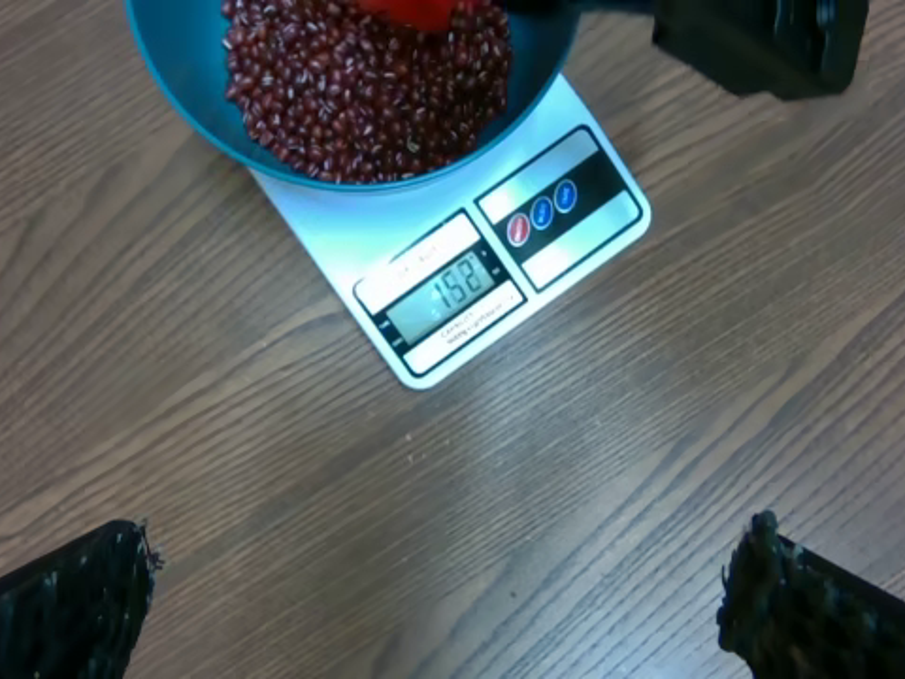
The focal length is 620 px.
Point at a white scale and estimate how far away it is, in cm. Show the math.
Pixel: (449, 255)
Edge pixels: (335, 287), (587, 109)
Apparent size = √((587 − 335)² + (287 − 109)²) = 309 px
Actual size ≈ 15.3 cm
Distance from the camera = focal length × actual size / apparent size = 620 × 15.3 / 309 = 30.7 cm
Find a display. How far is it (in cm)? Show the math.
Pixel: (440, 298)
Edge pixels: (396, 329), (484, 267)
Apparent size = √((484 − 396)² + (329 − 267)²) = 108 px
Actual size ≈ 5.3 cm
Distance from the camera = focal length × actual size / apparent size = 620 × 5.3 / 108 = 30.4 cm
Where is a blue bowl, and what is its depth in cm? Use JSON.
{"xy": [180, 27], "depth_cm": 24.6}
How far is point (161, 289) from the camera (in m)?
0.32
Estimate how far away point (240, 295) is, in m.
0.32
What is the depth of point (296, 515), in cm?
31.4
